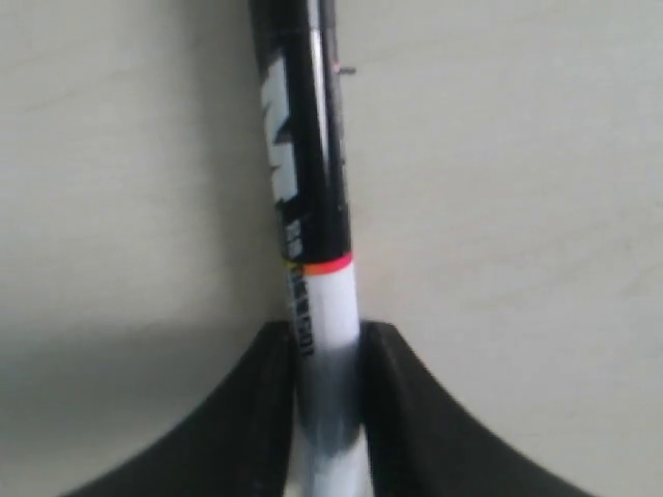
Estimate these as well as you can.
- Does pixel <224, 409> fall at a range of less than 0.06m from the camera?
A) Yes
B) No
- B
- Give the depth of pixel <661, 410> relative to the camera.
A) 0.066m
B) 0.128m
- B
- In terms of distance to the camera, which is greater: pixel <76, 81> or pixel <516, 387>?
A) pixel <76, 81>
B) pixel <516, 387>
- B
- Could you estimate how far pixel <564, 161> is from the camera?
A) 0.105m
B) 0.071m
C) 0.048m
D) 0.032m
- A
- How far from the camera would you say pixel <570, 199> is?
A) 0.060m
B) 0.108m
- B
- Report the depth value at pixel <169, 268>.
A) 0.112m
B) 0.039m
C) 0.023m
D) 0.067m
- A
